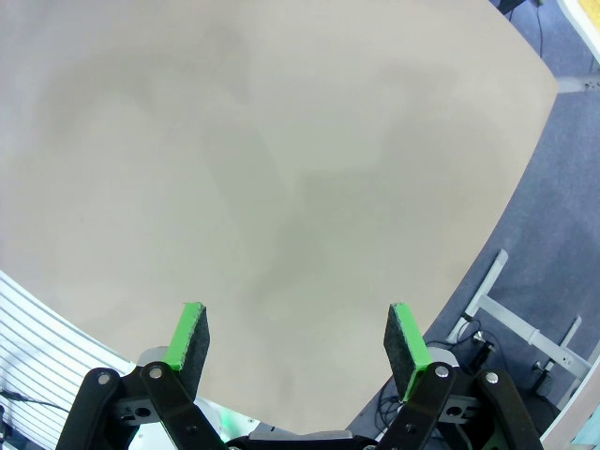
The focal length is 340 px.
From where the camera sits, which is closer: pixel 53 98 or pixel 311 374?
pixel 53 98

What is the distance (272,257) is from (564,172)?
1.763m

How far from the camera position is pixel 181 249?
1.032ft

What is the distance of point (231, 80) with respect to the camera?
0.288 meters

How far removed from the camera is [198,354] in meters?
0.113

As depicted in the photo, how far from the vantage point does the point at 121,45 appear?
263mm

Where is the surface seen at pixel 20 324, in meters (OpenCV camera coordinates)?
(-0.494, 0.163, 0.434)

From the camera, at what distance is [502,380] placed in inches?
3.34

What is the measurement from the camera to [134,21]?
25.9cm

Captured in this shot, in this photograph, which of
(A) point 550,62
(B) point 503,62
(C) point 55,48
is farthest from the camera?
(A) point 550,62

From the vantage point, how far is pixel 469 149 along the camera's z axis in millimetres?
338

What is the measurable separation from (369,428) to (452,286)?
1.372 meters

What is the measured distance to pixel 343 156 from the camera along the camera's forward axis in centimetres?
31.9

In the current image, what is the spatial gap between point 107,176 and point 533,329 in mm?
1343

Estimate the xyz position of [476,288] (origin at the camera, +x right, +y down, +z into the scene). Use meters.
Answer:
(0.797, 0.253, 1.383)

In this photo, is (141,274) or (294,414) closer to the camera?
(141,274)

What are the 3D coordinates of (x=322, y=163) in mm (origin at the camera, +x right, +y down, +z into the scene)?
(20, -65, 317)

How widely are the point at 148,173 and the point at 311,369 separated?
27.2 centimetres

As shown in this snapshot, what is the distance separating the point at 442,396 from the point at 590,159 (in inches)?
82.68

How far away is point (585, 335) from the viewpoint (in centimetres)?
165.7

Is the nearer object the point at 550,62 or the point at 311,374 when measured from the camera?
the point at 311,374

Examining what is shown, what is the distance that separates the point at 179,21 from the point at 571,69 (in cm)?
196.5

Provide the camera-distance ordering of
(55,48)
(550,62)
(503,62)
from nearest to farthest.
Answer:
(55,48) < (503,62) < (550,62)
